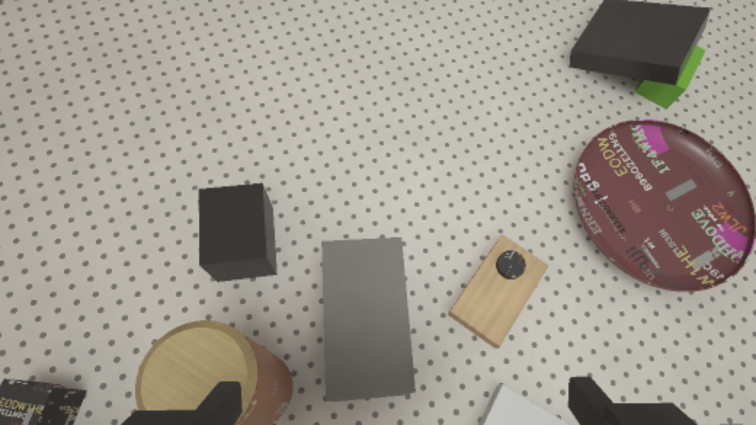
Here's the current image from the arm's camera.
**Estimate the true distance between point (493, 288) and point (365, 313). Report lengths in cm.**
About 11.7 centimetres.

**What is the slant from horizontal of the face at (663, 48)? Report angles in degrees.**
About 25 deg.

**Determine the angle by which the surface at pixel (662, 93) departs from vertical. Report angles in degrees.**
About 0 deg.

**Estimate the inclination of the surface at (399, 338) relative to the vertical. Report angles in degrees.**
About 90 deg.

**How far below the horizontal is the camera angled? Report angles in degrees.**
About 67 deg.

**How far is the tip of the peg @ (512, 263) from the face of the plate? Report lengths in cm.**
About 0.6 centimetres.

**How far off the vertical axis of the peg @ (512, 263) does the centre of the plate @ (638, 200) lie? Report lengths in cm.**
About 15.6 centimetres.

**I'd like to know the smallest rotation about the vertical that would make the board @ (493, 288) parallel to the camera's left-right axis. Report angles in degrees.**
About 54 deg.

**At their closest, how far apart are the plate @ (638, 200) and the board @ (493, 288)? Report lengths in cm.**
About 4.5 centimetres.

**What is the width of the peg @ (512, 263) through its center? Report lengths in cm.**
About 2.2 centimetres.

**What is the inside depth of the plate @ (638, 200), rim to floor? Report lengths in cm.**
About 1.2 centimetres.

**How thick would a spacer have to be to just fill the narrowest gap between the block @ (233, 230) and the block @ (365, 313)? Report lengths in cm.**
About 3.9 centimetres.

